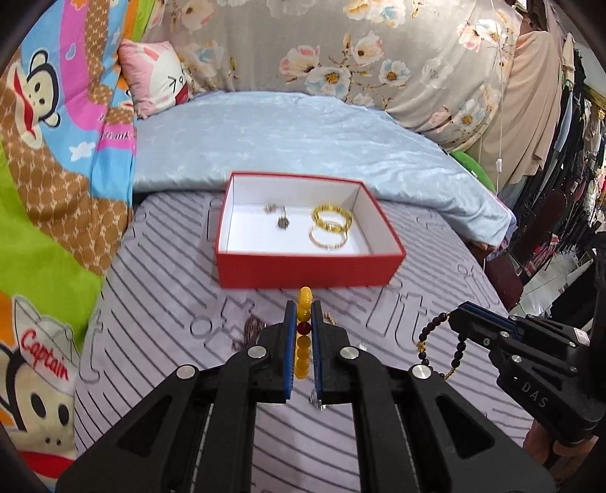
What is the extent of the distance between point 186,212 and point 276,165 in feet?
0.664

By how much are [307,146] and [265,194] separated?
243mm

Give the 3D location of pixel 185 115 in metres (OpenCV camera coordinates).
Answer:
(-0.407, -0.453, 0.637)

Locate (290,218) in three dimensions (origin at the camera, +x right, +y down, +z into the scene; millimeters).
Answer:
(-21, -47, 392)

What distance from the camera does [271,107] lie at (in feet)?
2.681

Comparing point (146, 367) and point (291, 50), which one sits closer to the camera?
point (146, 367)

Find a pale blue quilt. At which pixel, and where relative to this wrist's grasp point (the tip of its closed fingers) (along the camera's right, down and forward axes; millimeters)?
[295, 133], offset (-20, -364, 492)

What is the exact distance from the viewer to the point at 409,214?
0.472 meters

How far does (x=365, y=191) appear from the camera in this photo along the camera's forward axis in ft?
1.280

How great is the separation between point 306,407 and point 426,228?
0.414 meters

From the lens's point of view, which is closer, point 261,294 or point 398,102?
point 261,294

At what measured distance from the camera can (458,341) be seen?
10.33 inches

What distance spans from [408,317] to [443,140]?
124.3 cm

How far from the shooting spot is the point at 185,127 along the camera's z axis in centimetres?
54.4

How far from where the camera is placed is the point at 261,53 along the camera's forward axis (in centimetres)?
77.7

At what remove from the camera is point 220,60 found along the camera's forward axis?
759mm

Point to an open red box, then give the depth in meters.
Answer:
(303, 271), 0.265 meters

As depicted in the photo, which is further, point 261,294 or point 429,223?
point 429,223

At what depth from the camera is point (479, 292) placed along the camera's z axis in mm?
334

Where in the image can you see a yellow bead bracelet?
[304,300]
